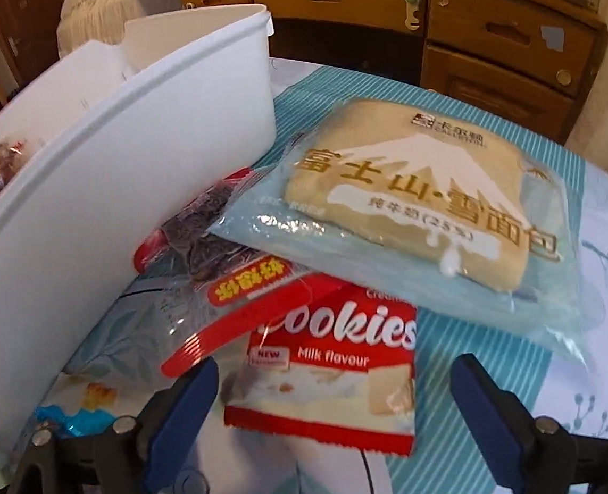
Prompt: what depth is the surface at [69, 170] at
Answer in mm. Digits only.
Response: 94

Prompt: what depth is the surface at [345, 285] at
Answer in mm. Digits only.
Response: 114

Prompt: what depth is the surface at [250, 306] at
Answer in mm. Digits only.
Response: 110

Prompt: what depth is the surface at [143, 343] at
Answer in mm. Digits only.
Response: 135

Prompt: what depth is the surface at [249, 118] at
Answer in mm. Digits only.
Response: 159

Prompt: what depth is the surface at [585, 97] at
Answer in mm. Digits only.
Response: 391

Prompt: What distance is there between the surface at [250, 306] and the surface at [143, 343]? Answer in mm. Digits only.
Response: 67

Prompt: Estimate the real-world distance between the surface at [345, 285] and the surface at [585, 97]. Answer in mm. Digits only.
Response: 654

